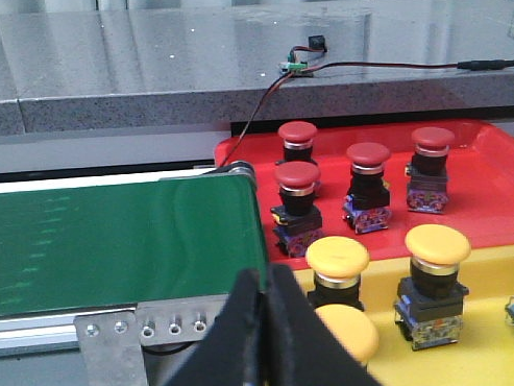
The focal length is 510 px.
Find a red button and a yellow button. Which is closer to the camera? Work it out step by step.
Red button: pixel (368, 154), depth: about 43.4 cm
Yellow button: pixel (338, 257), depth: about 30.6 cm
Comparison: 30.6 < 43.4
Answer: yellow button
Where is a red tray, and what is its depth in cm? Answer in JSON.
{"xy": [507, 193], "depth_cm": 52.3}
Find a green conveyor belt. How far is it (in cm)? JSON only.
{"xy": [10, 254], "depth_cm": 33.5}
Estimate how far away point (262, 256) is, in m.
0.325
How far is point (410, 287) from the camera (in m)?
0.333
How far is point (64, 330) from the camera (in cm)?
28.6
